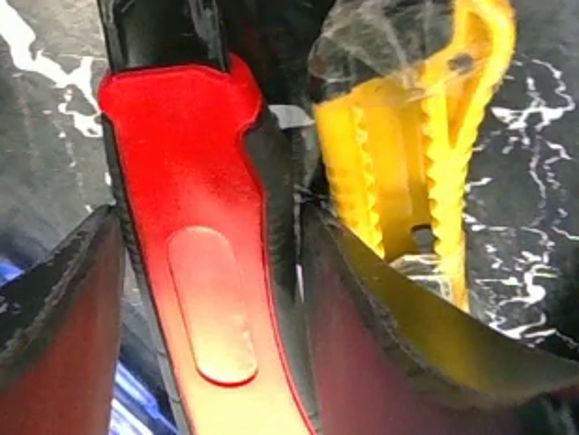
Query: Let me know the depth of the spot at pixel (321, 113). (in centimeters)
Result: 12.1 centimeters
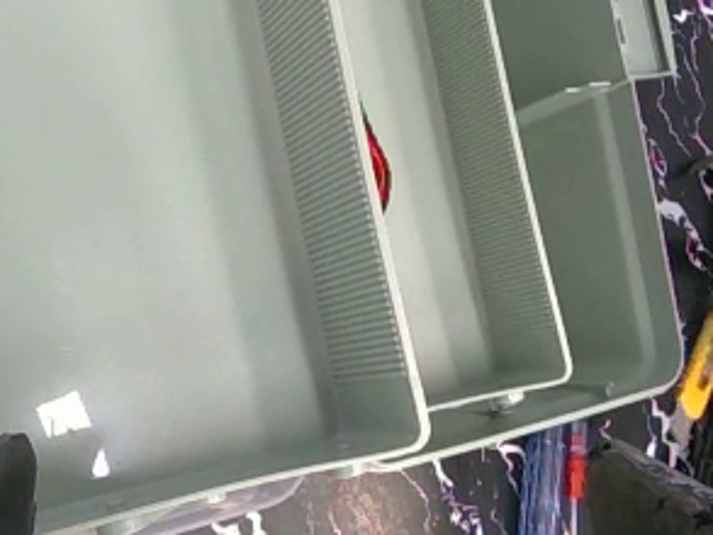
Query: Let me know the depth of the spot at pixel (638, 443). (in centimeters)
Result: 63.1 centimeters
